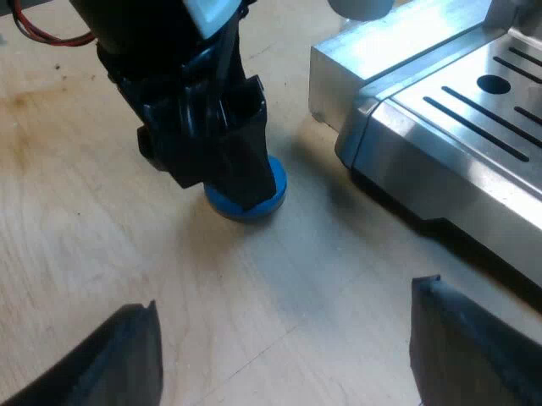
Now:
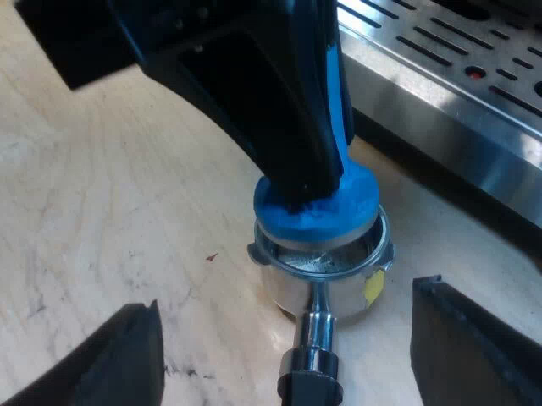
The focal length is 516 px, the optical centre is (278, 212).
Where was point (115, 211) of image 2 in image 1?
[214, 373]
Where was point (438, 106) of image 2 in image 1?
out of view
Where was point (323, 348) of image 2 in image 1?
out of view
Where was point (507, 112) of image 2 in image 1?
out of view
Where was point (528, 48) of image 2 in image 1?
out of view
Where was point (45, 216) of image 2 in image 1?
hidden
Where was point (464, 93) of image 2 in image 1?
out of view
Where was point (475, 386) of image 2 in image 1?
on the gripper
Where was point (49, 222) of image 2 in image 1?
hidden
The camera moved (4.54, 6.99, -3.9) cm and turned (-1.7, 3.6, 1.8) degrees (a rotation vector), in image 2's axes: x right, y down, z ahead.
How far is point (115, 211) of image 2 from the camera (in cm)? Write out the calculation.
Match in image 1: (214, 373)
Lens distortion: small
Without the rotation = (214, 373) rotated by (1.7, -3.6, -1.8) degrees = (186, 360)
Parallax in y = 360 - 211 = 149 px
Pixels from centre = 360 - 212 = 148 px
Depth = (focal length * move down - pixels from centre * move ahead) / parallax = (516 * 6.99 - 148 * (-3.9)) / 149 = (3606.84 - (-577.2)) / 149 = 4184.04 / 149 = 28.1 cm
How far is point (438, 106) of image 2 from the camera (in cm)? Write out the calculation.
Match in image 1: out of view, so can't triangulate
Estimated depth ~ 26.3 cm
